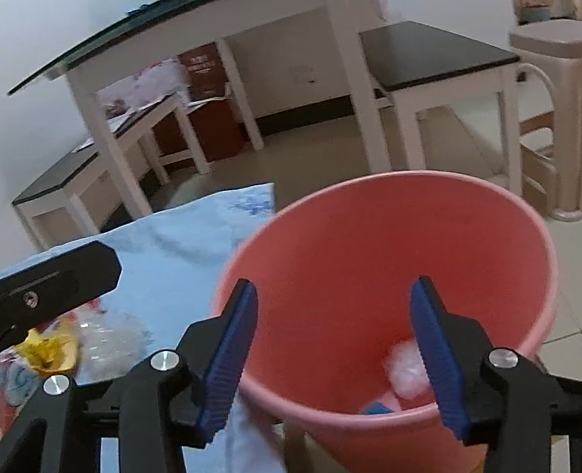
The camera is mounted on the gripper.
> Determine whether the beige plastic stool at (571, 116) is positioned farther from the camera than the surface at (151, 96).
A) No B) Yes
A
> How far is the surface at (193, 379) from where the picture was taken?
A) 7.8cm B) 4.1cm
A
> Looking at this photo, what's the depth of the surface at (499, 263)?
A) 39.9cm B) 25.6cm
B
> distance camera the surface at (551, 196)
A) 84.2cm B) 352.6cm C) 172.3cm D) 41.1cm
A
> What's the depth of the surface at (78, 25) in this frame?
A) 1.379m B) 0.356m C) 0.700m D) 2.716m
A
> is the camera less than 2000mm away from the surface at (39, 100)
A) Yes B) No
A
